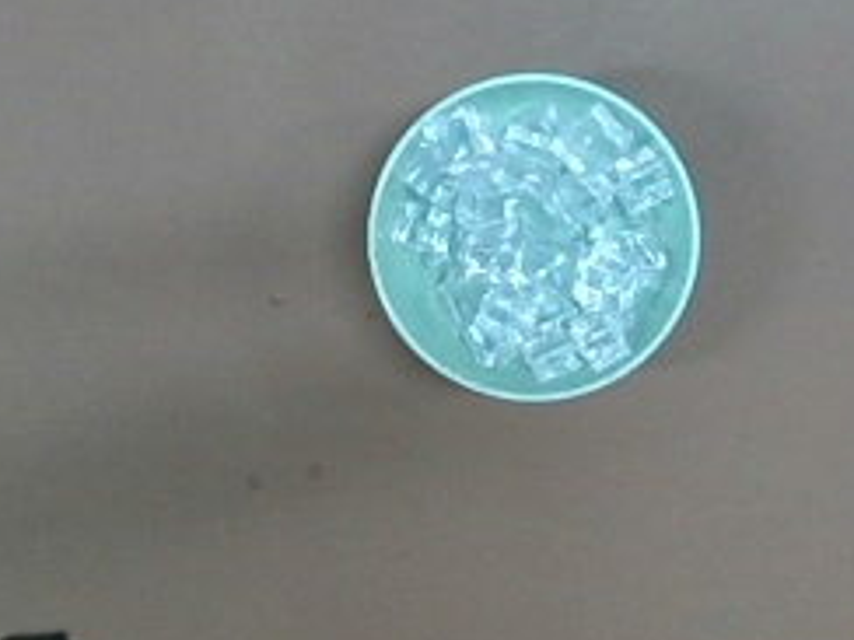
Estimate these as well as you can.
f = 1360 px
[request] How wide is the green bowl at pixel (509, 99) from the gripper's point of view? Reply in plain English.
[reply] Approximately 13.4 cm.
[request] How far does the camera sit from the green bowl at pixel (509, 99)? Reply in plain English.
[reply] It's about 54.7 cm away.
